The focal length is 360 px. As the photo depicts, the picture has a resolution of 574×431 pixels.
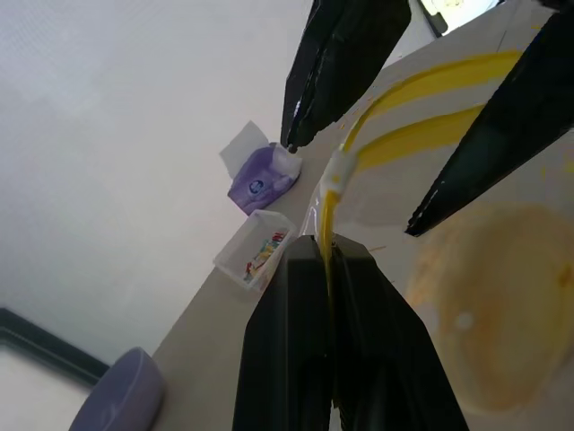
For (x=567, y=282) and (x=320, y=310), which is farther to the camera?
(x=567, y=282)

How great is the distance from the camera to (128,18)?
680mm

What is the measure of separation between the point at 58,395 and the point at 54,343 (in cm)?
10.2

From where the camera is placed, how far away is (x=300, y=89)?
0.10 meters

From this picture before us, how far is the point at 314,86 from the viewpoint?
0.309 ft

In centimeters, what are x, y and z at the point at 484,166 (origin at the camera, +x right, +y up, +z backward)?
(4.6, 1.2, -8.0)

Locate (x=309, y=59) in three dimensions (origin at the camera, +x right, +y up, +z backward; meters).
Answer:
(0.006, 0.042, -0.093)

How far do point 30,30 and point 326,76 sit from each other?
0.75 m

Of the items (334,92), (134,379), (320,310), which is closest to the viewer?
(320,310)

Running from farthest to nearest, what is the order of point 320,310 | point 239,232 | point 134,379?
point 239,232 > point 134,379 > point 320,310

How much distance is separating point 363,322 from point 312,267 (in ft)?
0.05

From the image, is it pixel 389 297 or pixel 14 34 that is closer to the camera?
pixel 389 297

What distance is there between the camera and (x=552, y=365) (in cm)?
15.4

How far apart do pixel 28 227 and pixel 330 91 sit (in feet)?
2.39

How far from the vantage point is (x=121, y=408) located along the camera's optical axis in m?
0.39

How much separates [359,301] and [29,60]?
30.60 inches

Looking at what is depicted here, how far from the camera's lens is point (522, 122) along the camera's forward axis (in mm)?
72

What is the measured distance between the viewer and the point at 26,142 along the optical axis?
0.62 metres

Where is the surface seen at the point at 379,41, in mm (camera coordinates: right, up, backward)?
(27, 50, -99)

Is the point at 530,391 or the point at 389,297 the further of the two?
the point at 530,391

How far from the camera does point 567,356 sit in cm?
15.3

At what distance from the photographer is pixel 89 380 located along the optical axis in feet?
2.29

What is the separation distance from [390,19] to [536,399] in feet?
0.54
